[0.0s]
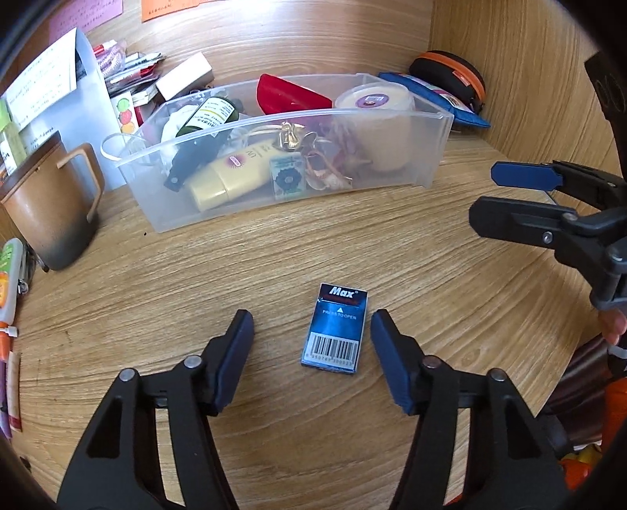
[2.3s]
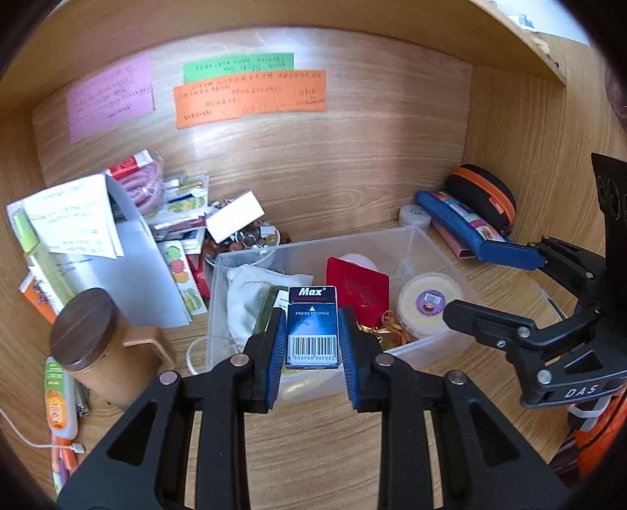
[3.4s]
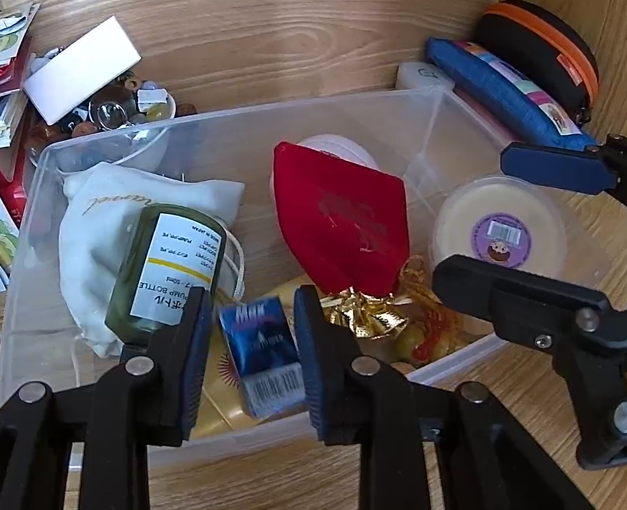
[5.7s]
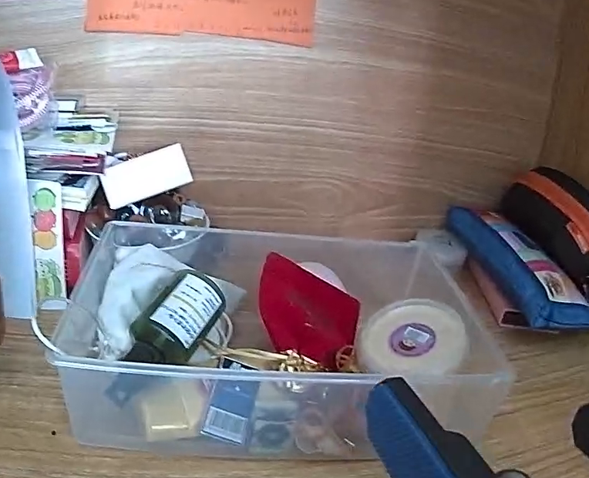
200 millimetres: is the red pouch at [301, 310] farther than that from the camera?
Yes.
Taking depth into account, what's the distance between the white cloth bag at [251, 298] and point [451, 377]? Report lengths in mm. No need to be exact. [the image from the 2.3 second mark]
199
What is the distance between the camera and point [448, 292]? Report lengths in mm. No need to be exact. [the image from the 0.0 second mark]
138
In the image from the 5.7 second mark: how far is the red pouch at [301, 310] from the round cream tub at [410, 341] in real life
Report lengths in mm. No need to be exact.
70
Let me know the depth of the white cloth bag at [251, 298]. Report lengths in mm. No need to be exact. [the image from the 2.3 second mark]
230
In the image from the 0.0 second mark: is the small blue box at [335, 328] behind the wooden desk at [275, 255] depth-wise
No.
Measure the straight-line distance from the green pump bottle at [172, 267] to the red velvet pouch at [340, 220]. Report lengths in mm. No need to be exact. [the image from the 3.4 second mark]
68
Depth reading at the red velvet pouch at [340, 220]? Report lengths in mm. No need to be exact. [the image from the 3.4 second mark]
147
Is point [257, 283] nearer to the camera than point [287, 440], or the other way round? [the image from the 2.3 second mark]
point [287, 440]
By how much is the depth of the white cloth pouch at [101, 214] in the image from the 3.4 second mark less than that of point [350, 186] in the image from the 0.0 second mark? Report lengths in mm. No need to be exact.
49
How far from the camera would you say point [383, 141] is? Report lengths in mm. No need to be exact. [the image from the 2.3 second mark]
362
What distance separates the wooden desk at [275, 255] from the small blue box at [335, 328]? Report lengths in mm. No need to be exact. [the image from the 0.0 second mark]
65
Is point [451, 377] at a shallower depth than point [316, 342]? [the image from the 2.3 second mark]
Yes.
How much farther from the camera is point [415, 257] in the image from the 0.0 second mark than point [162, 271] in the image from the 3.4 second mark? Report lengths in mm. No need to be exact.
35
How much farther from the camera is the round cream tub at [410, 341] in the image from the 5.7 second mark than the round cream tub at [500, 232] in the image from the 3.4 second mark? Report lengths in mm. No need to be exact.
124
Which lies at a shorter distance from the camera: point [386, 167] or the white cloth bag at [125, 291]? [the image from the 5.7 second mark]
white cloth bag at [125, 291]
